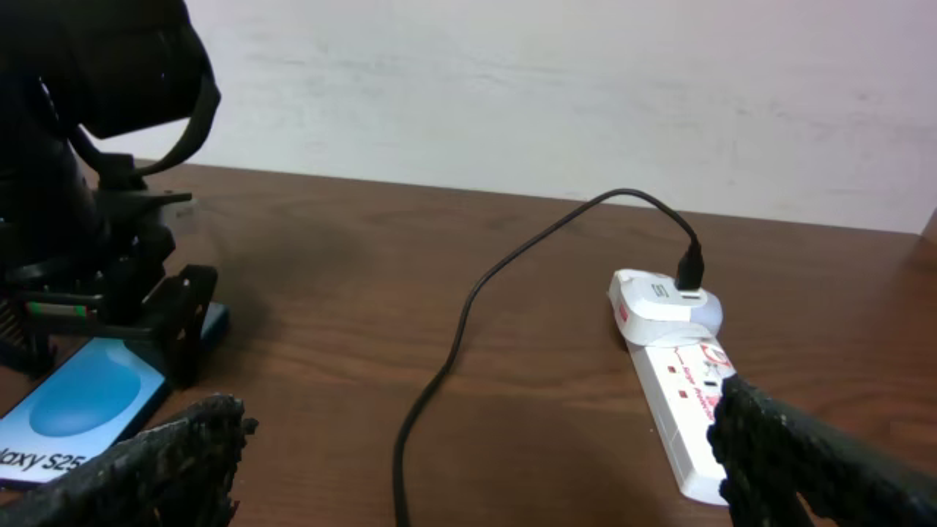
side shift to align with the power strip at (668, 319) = right by 14.4 centimetres
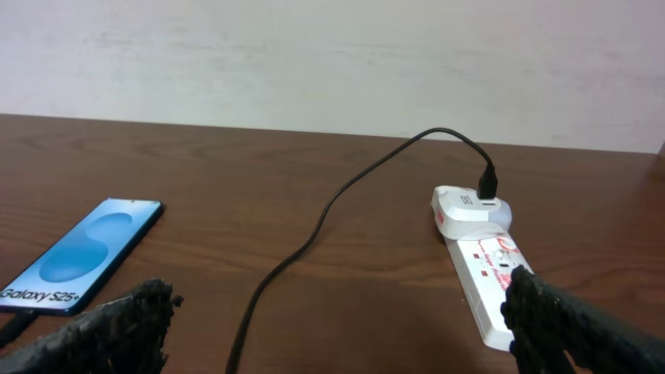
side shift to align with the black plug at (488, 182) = right by 16.2 centimetres
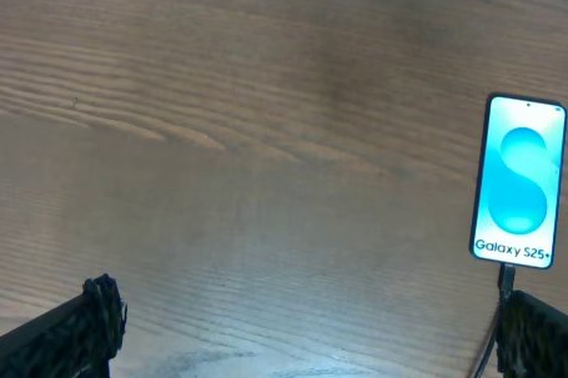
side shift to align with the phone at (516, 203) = right by 19.1 centimetres
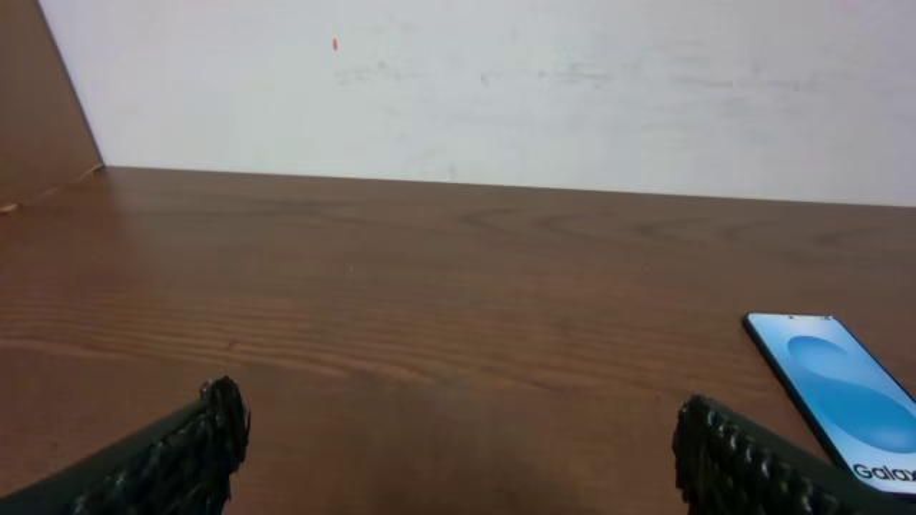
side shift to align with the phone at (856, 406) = right by 25.6 centimetres
